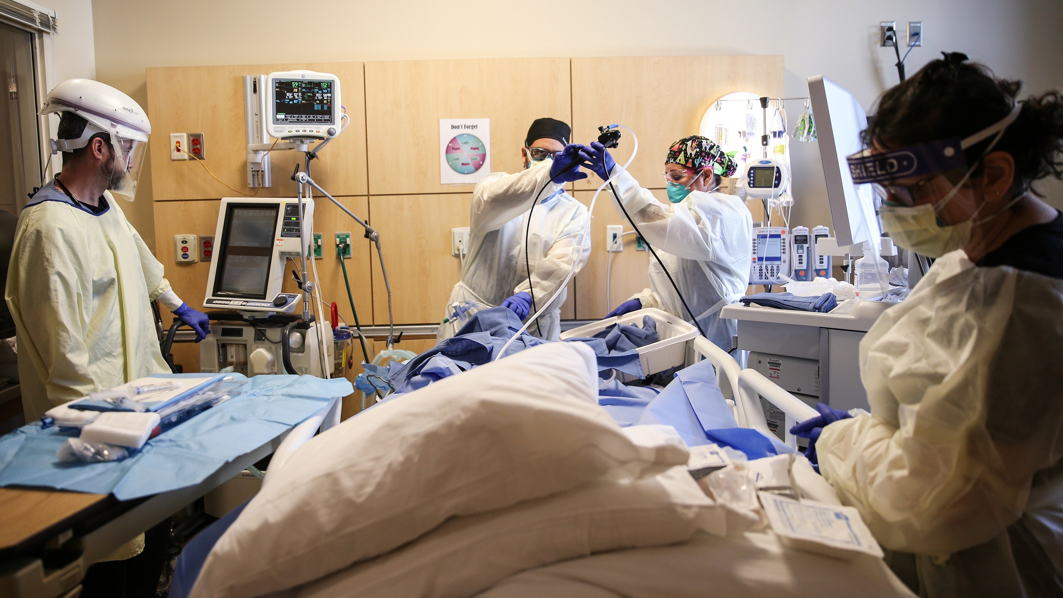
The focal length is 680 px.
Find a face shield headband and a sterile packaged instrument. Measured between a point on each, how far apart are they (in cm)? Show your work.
Face shield headband: at (923, 155), depth: about 89.3 cm
Sterile packaged instrument: at (819, 527), depth: about 83.5 cm
Difference across the image: about 49.6 cm
Depth difference = 89.3 - 83.5 = 5.8 cm
Total distance = sqrt(difference across the image^2 + depth difference^2) = sqrt(49.6^2 + 5.8^2) = 49.9 cm
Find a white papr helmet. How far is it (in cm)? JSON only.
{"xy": [104, 120], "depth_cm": 181.4}
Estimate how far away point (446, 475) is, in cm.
84.4
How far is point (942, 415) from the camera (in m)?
0.83
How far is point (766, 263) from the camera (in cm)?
262.3
